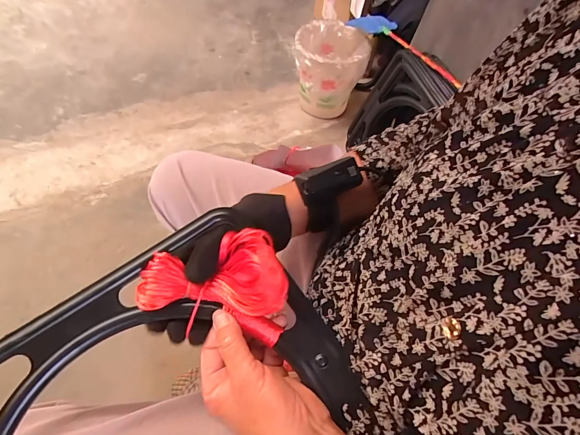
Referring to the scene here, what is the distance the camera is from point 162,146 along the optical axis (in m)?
1.031

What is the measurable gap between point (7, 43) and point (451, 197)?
5.386 ft

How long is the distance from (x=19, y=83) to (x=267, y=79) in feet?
2.770

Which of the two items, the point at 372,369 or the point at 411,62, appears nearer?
the point at 372,369

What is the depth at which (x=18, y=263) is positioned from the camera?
0.807 m

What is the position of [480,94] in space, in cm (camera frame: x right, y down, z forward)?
(15.8, -10.2, 27.6)

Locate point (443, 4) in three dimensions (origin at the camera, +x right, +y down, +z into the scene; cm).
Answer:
(33.3, -46.3, 72.8)

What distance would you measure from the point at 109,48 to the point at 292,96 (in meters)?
0.685

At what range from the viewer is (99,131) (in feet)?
3.484

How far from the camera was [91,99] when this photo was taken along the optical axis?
1.126m

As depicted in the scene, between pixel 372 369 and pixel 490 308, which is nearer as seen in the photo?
pixel 490 308

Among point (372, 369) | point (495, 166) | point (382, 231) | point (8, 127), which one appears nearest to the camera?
point (495, 166)

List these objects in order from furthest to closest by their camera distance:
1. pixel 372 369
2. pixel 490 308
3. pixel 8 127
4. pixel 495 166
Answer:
pixel 8 127 > pixel 372 369 > pixel 495 166 > pixel 490 308

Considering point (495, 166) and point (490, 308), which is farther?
point (495, 166)

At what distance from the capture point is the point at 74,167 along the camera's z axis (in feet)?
3.255

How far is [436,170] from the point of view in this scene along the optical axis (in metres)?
0.239

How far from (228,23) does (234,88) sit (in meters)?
0.316

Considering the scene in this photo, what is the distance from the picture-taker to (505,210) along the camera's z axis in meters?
0.186

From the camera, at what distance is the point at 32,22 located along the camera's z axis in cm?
131.3

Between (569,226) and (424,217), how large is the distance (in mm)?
81

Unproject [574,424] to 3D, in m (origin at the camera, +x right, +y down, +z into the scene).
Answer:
(0.121, 0.088, 0.143)

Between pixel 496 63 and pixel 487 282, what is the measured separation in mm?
185

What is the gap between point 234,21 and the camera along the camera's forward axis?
1266 mm
